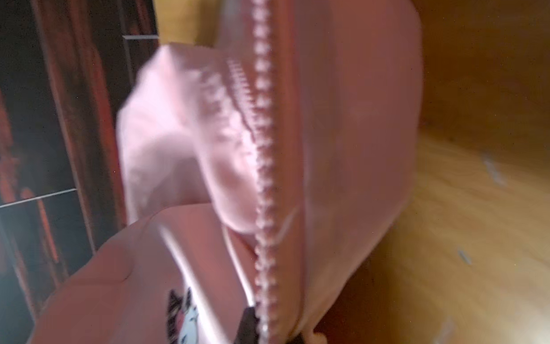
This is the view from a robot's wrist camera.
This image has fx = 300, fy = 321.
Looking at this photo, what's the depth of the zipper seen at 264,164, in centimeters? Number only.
6.8
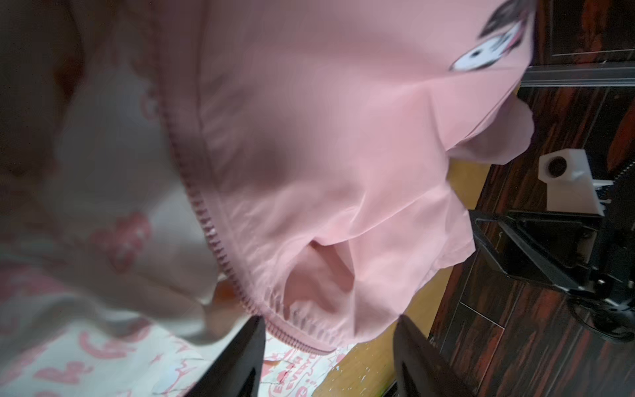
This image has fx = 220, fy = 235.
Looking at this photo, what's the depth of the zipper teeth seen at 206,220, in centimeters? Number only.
8.3
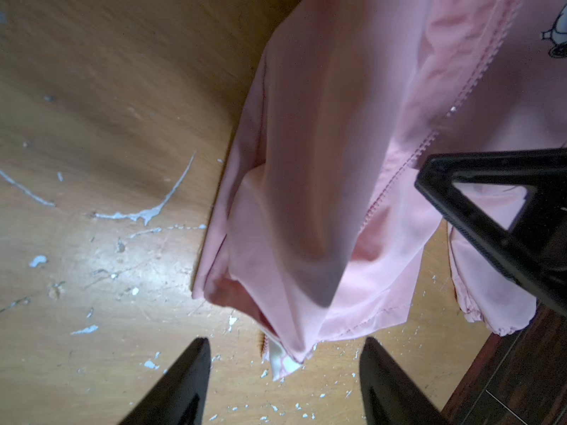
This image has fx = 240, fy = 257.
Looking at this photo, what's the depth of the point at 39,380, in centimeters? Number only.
13.2
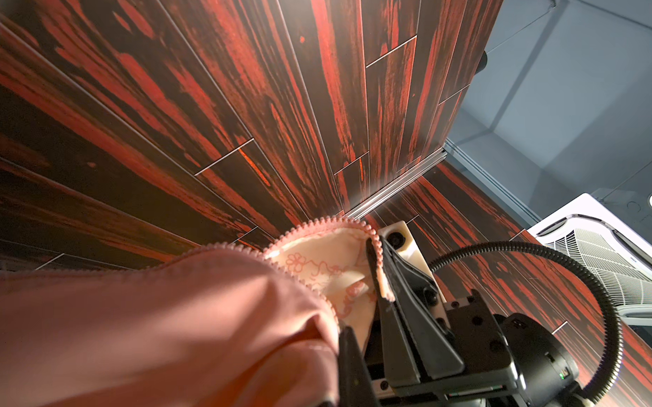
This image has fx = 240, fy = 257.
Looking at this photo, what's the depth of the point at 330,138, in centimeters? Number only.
49.9
